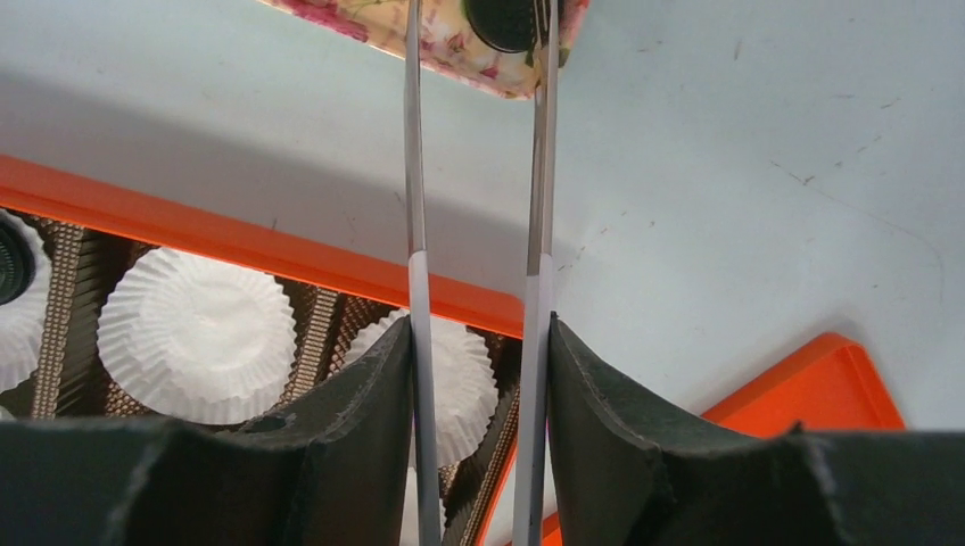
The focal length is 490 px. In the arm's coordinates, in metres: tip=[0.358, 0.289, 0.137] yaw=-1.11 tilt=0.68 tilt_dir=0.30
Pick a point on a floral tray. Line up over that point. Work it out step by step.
Floral tray: at (460, 57)
Going straight down, the gripper lands at: (455, 253)
Gap right in the picture ≈ 0.003 m
Gap up in the picture ≈ 0.099 m
Picture right, in the arm's axes = (cos(yaw), sin(yaw)) = (cos(-1.11), sin(-1.11)) = (0.445, -0.896)
Picture up, in the arm's axes = (-sin(yaw), cos(yaw)) = (0.896, 0.445)
Move = gap right · picture right + gap up · picture up = 0.003 · (0.445, -0.896) + 0.099 · (0.896, 0.445) = (0.090, 0.041) m
Goal = tip + move = (0.358, 0.289) + (0.090, 0.041) = (0.448, 0.330) m
Length of the move = √(0.090² + 0.041²) = 0.099 m
Already lined up (within 0.02 m)? 0.099 ≥ 0.02, so no
